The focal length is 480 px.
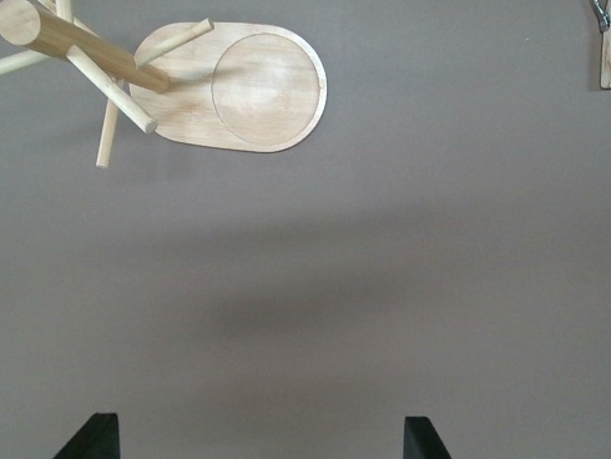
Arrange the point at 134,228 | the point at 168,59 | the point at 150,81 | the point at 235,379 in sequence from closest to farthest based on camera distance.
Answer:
the point at 150,81, the point at 168,59, the point at 134,228, the point at 235,379

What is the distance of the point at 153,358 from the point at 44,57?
1.338 ft

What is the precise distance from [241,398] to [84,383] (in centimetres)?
20.4

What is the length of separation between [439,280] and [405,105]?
21.3 centimetres

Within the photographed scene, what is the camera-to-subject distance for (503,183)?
0.576 metres

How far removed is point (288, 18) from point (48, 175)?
331mm

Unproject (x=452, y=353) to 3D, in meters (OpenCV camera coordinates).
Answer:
(0.186, 0.158, 0.614)

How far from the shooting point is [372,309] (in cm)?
60.0

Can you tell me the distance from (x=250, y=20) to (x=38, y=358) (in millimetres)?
488

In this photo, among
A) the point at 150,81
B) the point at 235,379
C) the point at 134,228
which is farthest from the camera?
the point at 235,379

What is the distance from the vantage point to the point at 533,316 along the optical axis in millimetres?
608

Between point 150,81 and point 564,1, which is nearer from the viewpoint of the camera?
point 150,81

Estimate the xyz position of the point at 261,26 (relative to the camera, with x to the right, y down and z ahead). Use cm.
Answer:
(-4.9, -22.0, 52.9)

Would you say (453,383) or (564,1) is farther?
(453,383)

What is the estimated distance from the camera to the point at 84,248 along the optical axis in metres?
0.577

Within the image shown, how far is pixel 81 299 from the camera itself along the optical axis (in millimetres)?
589

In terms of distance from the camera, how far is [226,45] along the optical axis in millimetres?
533

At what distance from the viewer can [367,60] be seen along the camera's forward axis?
54.6cm

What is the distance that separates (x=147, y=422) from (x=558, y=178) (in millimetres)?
596

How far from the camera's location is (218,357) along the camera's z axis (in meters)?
0.607

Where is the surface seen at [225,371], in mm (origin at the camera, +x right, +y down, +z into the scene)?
(-103, 181, 610)

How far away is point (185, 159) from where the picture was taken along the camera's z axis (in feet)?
1.839

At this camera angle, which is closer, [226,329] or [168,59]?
[168,59]
